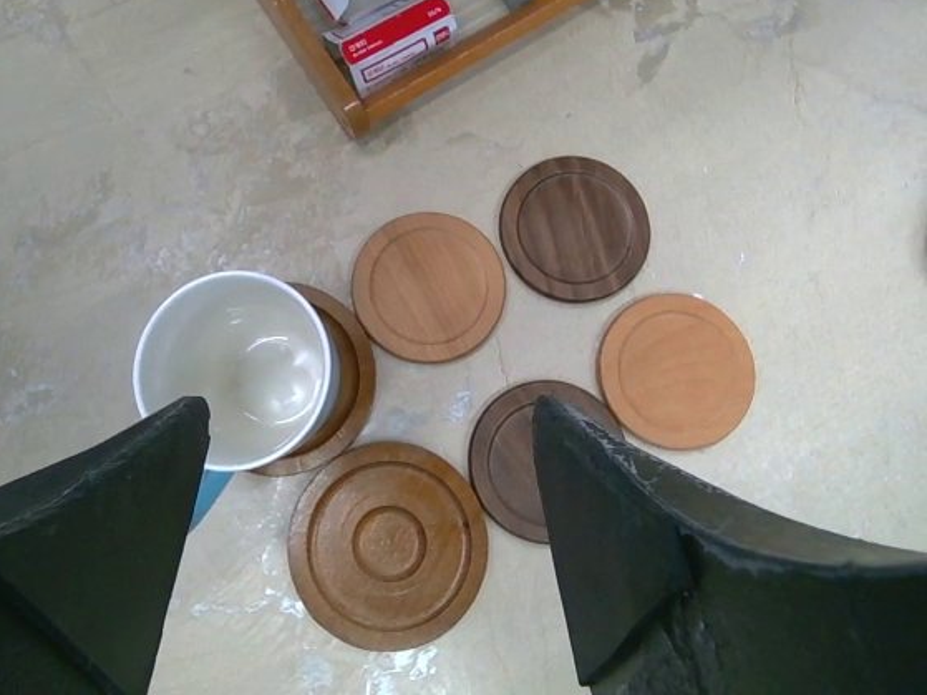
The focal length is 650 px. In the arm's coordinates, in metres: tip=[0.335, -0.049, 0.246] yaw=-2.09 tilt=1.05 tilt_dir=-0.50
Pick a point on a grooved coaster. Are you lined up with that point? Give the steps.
Grooved coaster: at (387, 529)
Where the gripper would land if lowered straight down: (397, 431)
Error right in the image ≈ -0.005 m
Error up in the image ≈ -0.054 m
Image right, in the arm's axes = (cos(yaw), sin(yaw)) = (cos(-2.09), sin(-2.09)) = (-0.496, -0.868)
Image up, in the arm's axes = (-sin(yaw), cos(yaw)) = (0.868, -0.496)
Move = error right × image right + error up × image up = -0.005 × (-0.496, -0.868) + (-0.054) × (0.868, -0.496) = (-0.044, 0.031) m
Goal = tip + move = (0.335, -0.049) + (-0.044, 0.031) = (0.291, -0.018) m
Length of the move = √((-0.044)² + 0.031²) = 0.054 m
Lined up (within 0.02 m)? 0.054 ≥ 0.02, so no
